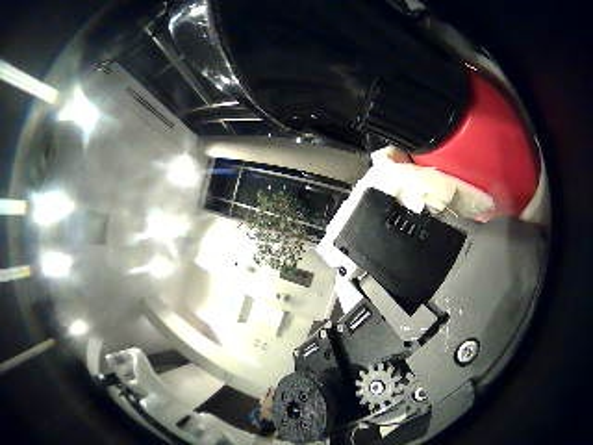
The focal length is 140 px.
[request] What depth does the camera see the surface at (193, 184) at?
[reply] 331.9 cm
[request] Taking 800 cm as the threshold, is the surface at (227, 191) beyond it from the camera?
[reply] no
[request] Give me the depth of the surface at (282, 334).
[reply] 286.1 cm
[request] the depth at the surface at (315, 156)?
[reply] 246.3 cm
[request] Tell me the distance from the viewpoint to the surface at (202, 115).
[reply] 243.7 cm
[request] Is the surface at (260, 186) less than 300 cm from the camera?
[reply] no
